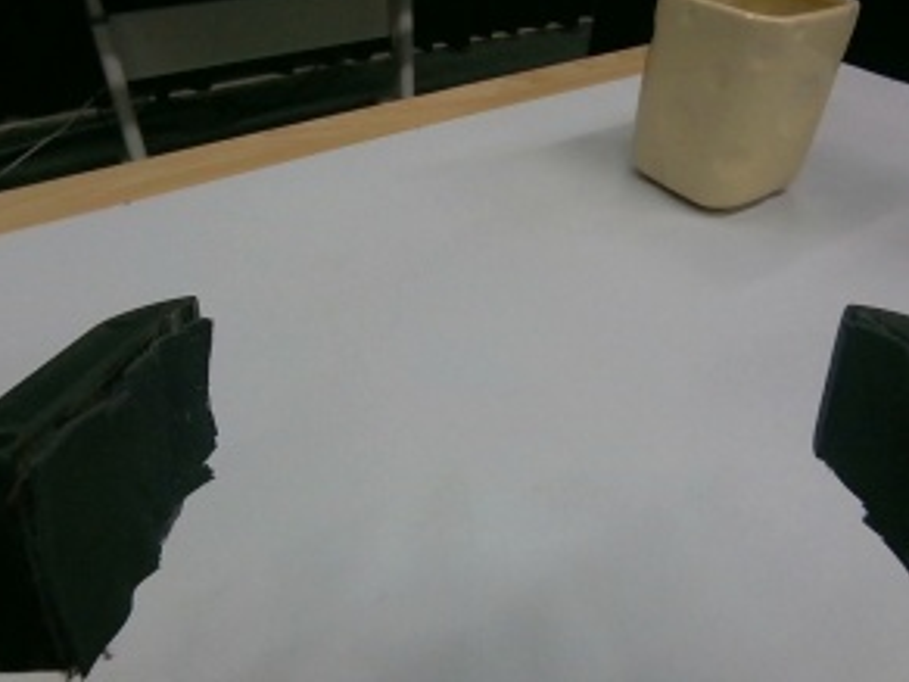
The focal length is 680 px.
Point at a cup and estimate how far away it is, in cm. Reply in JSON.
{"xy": [751, 32], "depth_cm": 32.8}
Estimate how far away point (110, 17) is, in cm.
148.4
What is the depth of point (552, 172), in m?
0.432
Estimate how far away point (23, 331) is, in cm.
30.2
